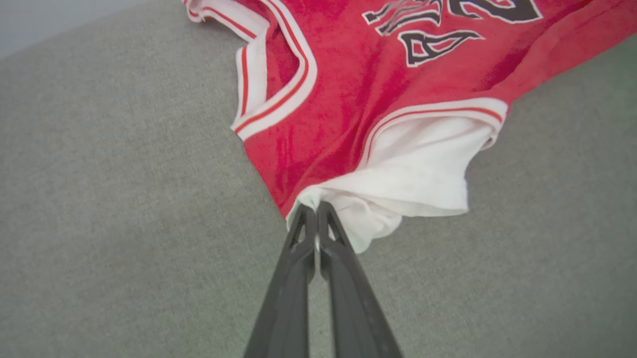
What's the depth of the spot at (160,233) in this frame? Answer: roughly 18.2 cm
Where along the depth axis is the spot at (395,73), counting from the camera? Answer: roughly 19.5 cm
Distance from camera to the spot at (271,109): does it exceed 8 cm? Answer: yes
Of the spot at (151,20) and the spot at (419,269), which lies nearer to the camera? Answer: the spot at (419,269)
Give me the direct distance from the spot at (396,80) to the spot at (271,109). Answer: roughly 10.2 cm
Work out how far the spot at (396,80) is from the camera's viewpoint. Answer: roughly 19.4 cm
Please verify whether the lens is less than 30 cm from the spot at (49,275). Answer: yes
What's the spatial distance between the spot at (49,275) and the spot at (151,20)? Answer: roughly 23.9 cm
